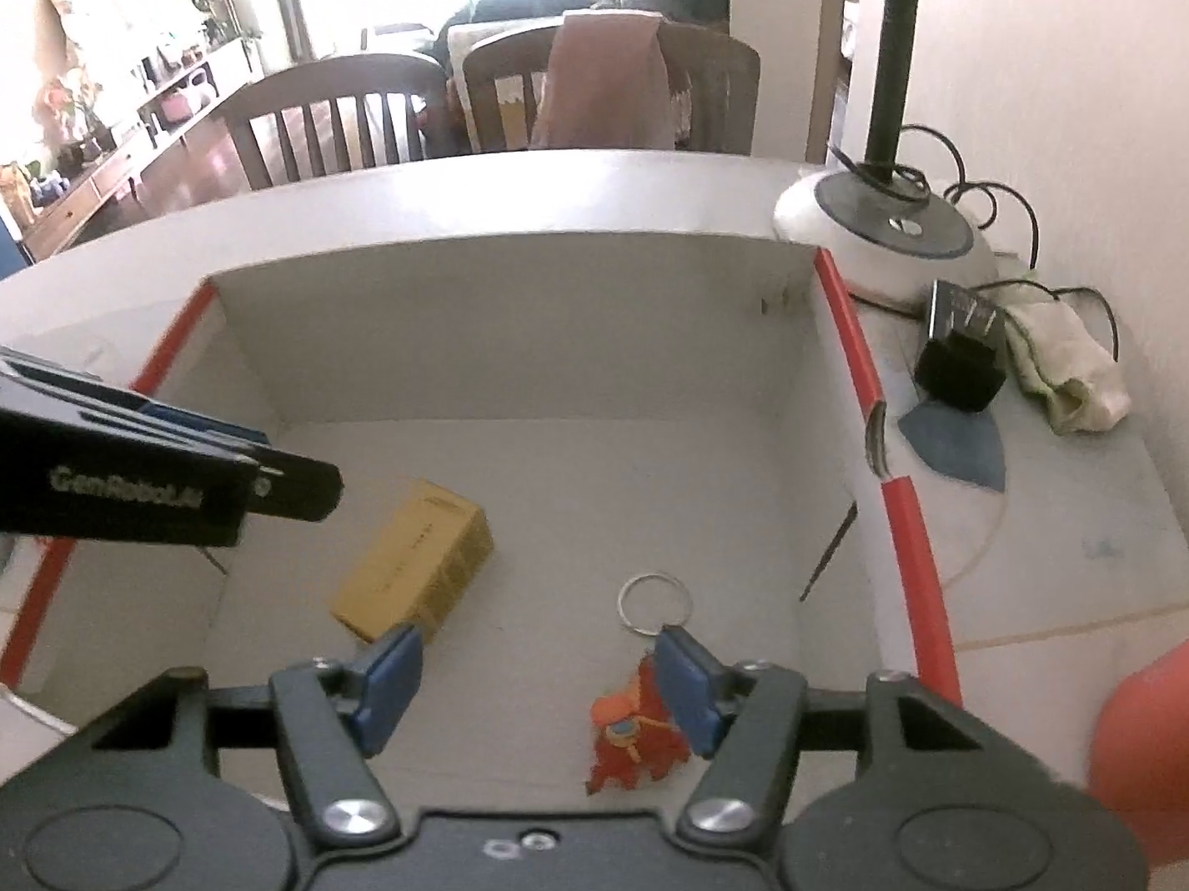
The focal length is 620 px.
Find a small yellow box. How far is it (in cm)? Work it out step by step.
Pixel: (417, 563)
Endpoints: (363, 640), (466, 499)
Apparent size = √((466 - 363)² + (640 - 499)²) = 175 px
Actual size ≈ 6.8 cm
Depth = focal length · actual size / apparent size = 620 · 6.8 / 175 = 24.1 cm
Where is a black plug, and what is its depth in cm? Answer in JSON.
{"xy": [959, 358], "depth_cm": 26.6}
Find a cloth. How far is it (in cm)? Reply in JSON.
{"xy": [1067, 371], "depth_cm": 28.2}
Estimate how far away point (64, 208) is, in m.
1.983
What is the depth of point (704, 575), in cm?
25.0
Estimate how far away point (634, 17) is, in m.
0.698
